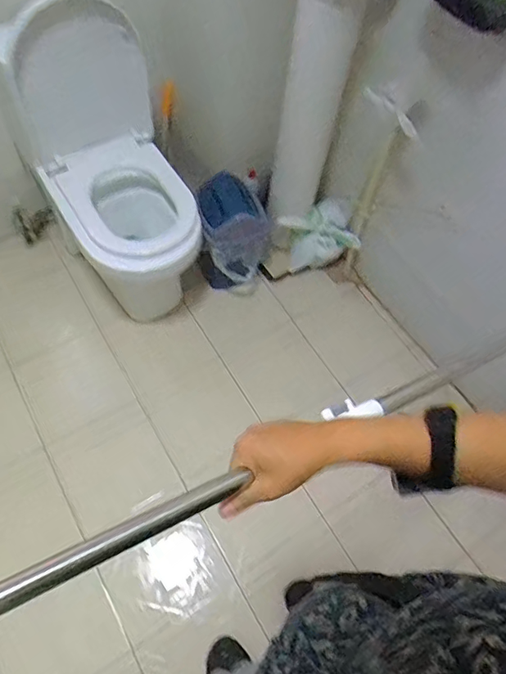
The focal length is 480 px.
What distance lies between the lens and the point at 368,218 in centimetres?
144.2

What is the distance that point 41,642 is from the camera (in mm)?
1142

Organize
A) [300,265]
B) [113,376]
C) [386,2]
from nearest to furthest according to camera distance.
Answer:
[386,2]
[113,376]
[300,265]

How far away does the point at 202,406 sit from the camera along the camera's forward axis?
141.5cm

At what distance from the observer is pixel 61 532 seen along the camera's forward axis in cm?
124.6

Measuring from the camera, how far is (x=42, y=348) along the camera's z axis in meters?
1.47

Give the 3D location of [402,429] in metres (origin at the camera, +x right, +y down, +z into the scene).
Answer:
(0.128, 0.080, 0.411)

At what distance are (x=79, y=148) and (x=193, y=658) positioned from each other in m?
1.34

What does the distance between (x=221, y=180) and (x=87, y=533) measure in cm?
102.7

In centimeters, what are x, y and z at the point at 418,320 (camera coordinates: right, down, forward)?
(54.0, -5.5, 156.0)

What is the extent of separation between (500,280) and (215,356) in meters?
0.83

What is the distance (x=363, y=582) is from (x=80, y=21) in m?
1.23

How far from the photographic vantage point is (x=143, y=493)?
4.303 ft

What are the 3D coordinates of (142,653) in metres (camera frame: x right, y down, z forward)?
(-0.268, 0.765, 1.155)

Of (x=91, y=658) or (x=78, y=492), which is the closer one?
(x=91, y=658)

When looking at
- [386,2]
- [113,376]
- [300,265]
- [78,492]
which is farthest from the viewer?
[300,265]

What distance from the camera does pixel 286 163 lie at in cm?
143.8

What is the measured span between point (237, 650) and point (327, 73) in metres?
1.41

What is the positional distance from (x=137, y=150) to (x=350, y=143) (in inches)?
23.23

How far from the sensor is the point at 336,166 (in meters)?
1.39

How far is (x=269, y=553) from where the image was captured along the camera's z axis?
1.26 metres

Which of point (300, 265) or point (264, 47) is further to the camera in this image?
point (300, 265)

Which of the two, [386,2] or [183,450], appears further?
[183,450]
